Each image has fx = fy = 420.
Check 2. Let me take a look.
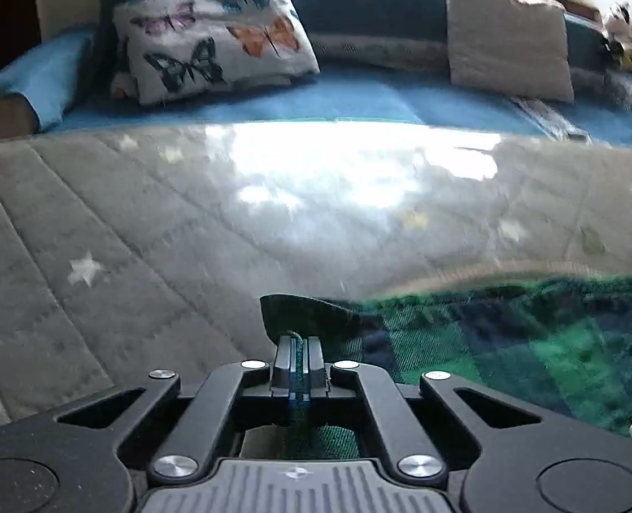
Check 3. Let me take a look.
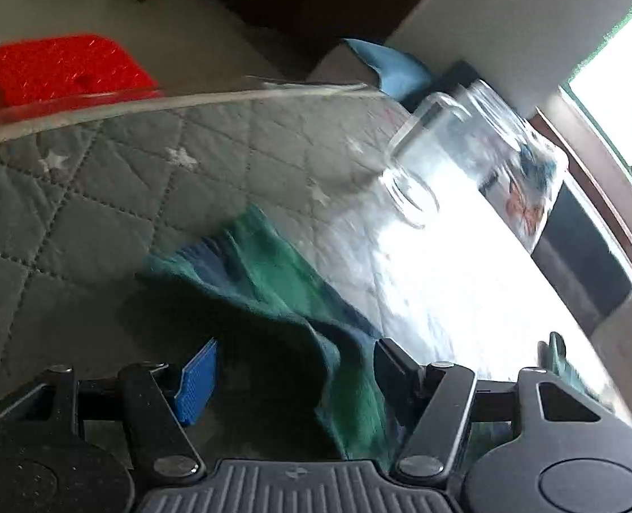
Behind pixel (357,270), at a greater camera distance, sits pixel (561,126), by 71.9 inches.
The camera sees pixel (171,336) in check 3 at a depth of 7.5 inches.
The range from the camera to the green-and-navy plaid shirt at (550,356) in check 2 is 7.8 inches.
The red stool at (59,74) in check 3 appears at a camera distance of 20.3 inches.
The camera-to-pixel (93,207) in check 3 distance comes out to 7.9 inches.
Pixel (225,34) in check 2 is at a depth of 46.4 inches.
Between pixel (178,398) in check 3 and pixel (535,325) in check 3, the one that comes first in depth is pixel (178,398) in check 3.
